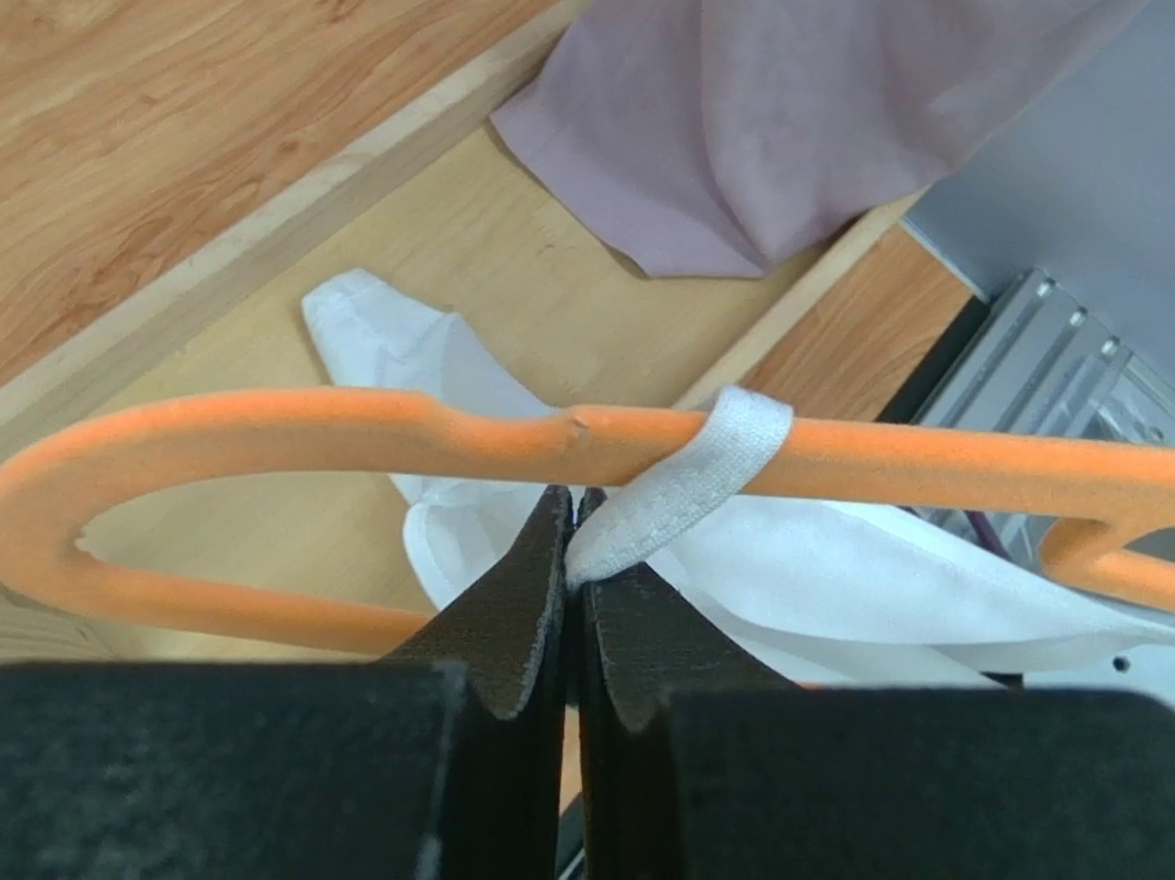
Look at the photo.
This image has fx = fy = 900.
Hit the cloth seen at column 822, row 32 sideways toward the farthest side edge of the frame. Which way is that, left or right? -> Left.
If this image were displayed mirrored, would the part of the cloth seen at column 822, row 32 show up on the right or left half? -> Left.
